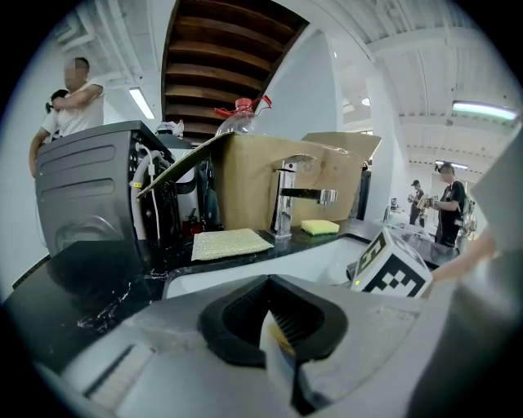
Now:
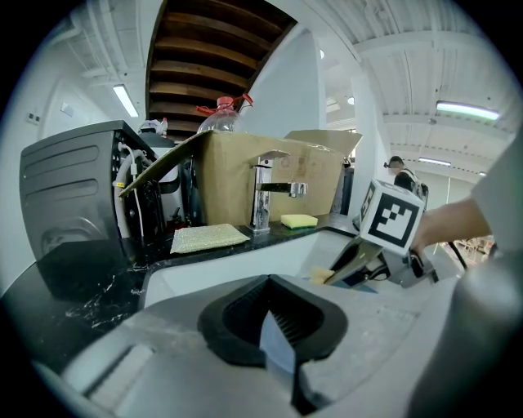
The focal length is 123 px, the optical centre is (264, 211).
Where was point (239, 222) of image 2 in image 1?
[258, 227]
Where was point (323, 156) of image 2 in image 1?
[344, 160]
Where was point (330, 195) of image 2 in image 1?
[350, 200]
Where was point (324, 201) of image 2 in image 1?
[343, 206]
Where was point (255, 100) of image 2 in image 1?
[273, 101]
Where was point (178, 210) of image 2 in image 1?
[194, 210]
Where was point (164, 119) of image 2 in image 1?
[181, 121]
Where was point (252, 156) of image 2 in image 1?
[275, 159]
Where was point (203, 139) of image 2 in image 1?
[224, 141]
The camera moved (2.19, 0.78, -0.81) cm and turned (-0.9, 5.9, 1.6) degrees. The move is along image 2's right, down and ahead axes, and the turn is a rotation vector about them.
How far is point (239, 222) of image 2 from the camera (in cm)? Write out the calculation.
Same point in image 1: (258, 227)
Lens distortion: small
With the camera's turn undone = (258, 227) rotated by (0.9, -5.9, -1.6) degrees = (246, 226)
Disparity in x = 246 − 239 = 7 px, too small to triangulate
Estimated depth ≈ 32.7 cm
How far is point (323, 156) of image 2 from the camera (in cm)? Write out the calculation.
Same point in image 1: (344, 160)
Lens distortion: too large to triangulate
Estimated depth ≈ 39.6 cm
